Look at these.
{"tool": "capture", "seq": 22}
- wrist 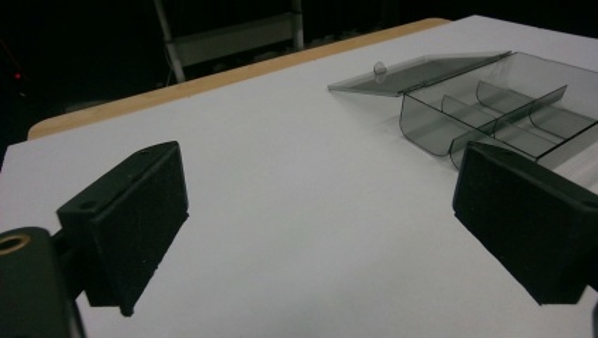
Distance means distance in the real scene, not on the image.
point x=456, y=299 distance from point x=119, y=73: 6 feet
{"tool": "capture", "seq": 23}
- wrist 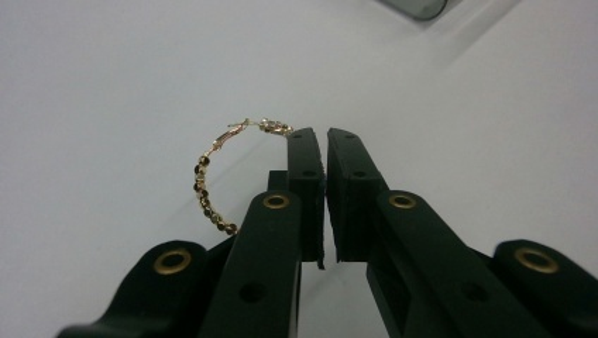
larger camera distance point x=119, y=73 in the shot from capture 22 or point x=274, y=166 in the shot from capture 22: point x=119, y=73 in the shot from capture 22
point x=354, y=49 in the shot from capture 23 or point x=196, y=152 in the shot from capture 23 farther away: point x=354, y=49 in the shot from capture 23
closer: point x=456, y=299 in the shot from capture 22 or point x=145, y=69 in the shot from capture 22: point x=456, y=299 in the shot from capture 22
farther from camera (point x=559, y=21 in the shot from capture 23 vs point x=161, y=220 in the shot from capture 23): point x=559, y=21 in the shot from capture 23
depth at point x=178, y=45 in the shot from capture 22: 5 feet
